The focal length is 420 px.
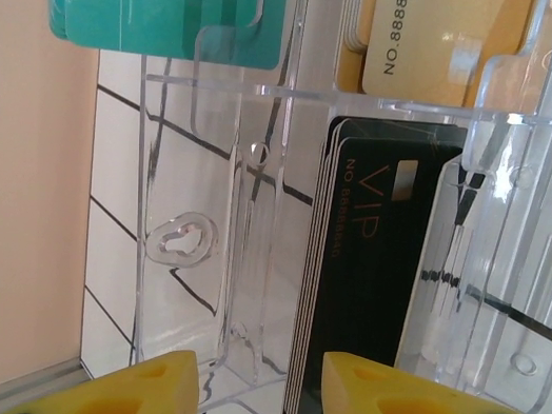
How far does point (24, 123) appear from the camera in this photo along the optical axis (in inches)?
13.25

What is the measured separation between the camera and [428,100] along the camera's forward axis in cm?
10.2

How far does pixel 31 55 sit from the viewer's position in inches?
12.57

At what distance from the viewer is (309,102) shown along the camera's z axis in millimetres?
194

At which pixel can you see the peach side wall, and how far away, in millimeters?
(14, 175), 348 millimeters

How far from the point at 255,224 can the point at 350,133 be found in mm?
137

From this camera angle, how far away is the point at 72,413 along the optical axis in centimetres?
6.5

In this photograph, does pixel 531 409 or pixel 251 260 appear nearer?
pixel 531 409

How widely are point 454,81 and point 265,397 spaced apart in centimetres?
20.4

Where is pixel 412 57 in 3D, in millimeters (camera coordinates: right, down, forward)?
(31, -34, 97)

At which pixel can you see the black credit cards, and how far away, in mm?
[372,270], 114 mm

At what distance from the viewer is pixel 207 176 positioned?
0.831 feet

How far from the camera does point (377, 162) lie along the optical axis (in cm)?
10.3

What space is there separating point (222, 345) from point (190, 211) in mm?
89

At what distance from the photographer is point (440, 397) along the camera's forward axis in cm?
7.0

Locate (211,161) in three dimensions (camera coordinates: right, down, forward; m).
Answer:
(-0.039, -0.027, 0.248)

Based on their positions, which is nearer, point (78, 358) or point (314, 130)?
point (314, 130)

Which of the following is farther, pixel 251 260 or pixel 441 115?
pixel 251 260

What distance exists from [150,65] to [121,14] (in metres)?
0.200

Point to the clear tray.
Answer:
(193, 249)
